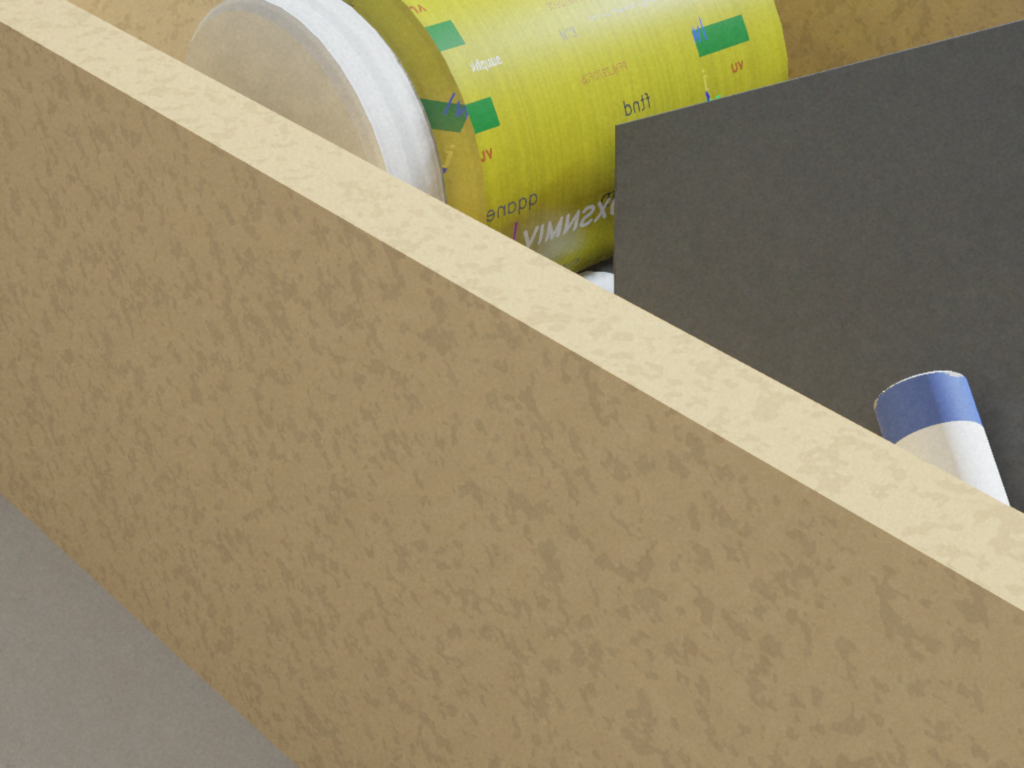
which farther the point at (454,692) vs the point at (31,465) - the point at (31,465)
viewer distance to the point at (14,424) - 371 millimetres
the point at (443,284) vs the point at (679,318) nearer - the point at (443,284)
direct distance the point at (31,465)–the point at (443,284) - 169 millimetres
direct distance the point at (84,5)–the point at (659,224) - 146 millimetres
distance between the point at (14,424) and the point at (454,692) - 145 millimetres
